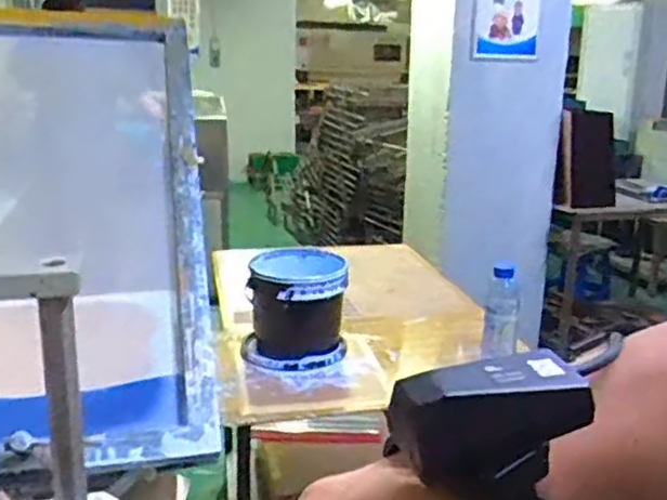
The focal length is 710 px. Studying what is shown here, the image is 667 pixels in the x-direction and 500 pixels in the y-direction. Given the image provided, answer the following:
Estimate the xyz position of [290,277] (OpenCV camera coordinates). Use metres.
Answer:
(-0.085, 0.055, 1.414)

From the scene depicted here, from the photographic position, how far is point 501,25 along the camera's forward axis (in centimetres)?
259.7

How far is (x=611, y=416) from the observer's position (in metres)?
0.278

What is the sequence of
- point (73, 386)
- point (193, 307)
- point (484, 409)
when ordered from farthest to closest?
point (193, 307)
point (73, 386)
point (484, 409)

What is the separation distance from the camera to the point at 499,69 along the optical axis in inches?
102.22

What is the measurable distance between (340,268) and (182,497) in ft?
1.726

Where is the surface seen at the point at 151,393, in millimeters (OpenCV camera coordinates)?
(-270, 213, 1064)

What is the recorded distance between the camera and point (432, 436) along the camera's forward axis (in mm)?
240

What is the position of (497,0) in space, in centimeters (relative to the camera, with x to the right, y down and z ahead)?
(60.0, -91.3, 256.9)

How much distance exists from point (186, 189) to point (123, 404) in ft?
1.326

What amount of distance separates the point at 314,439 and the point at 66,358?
165.7 centimetres

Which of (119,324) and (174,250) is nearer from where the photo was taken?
(174,250)

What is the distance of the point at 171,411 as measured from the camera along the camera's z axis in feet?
3.446

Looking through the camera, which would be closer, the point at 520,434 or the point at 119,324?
the point at 520,434

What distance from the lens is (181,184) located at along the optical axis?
4.145 ft

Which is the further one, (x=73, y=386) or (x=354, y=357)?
(x=354, y=357)

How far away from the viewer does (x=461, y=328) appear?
5.244ft

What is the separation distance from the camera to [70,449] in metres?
0.473

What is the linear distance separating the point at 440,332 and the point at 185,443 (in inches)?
28.94

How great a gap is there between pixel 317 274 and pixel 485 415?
1.187 m

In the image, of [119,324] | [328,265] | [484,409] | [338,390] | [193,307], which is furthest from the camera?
[119,324]

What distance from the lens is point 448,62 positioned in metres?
2.834

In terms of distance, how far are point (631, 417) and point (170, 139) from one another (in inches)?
46.83
